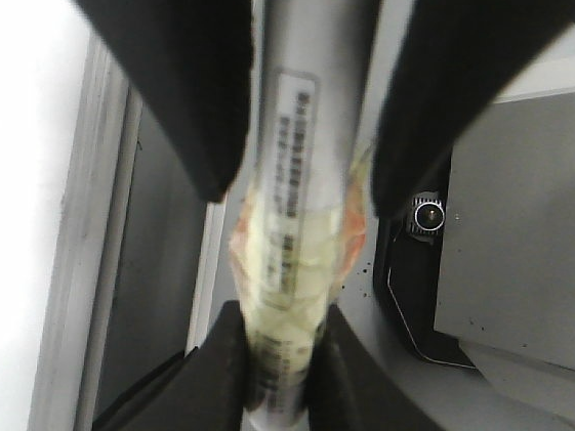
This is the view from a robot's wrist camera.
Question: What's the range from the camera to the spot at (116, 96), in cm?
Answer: It's 22.9 cm away.

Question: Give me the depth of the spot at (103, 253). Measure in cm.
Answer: It's 24.0 cm away.

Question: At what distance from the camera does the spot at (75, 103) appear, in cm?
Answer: Roughly 22.0 cm from the viewpoint.

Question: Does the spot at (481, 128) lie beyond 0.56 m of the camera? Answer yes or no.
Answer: Yes

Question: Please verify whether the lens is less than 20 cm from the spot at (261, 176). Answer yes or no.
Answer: Yes

